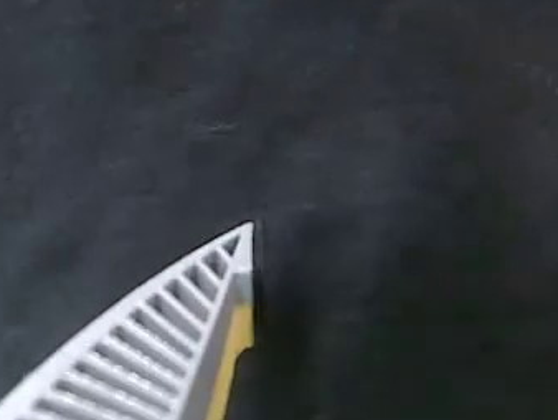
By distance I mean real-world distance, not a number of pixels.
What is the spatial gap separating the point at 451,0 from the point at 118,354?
0.280 ft

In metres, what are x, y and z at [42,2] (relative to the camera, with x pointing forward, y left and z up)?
(0.140, 0.045, 0.039)

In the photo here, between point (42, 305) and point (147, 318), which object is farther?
point (42, 305)

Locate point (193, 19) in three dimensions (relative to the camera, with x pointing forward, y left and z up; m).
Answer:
(0.139, 0.016, 0.036)

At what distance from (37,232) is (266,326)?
0.04 metres

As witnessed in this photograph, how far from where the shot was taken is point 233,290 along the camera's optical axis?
0.12 meters

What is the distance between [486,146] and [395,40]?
2.6 centimetres

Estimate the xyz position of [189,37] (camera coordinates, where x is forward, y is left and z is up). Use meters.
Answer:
(0.139, 0.017, 0.032)

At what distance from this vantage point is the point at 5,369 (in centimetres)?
14.1

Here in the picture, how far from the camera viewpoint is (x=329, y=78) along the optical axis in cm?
13.7

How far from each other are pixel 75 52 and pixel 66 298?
45mm

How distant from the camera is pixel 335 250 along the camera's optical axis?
0.14 metres

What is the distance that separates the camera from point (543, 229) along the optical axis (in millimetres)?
135

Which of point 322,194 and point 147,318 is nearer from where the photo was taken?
point 147,318

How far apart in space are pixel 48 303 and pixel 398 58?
0.256ft

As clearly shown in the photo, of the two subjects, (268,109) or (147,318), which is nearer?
(147,318)

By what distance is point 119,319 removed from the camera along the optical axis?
0.11 meters

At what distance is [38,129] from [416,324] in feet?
0.26

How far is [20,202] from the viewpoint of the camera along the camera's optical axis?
14.1 cm

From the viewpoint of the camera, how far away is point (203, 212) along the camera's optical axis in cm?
13.9

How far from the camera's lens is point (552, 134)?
0.444 ft
